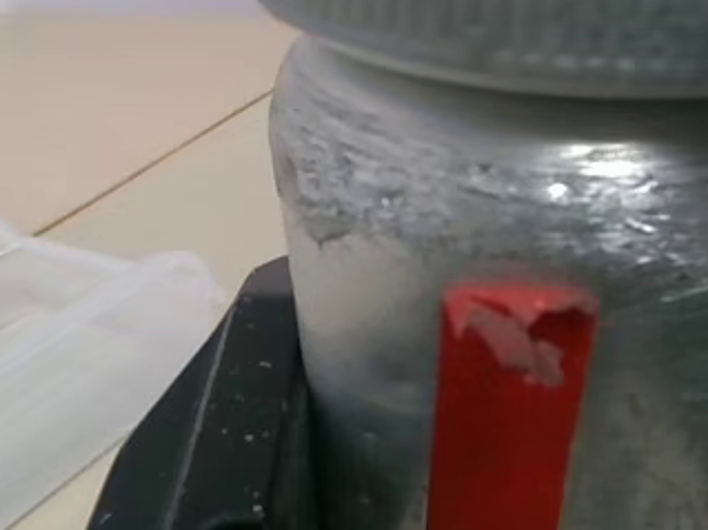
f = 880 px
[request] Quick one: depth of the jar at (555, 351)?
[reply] 5.4 centimetres
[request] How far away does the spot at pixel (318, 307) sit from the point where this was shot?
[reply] 6.5 centimetres
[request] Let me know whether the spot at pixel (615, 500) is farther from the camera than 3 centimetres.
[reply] yes
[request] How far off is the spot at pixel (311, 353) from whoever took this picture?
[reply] 6.8 centimetres
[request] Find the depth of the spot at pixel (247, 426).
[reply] 6.5 centimetres
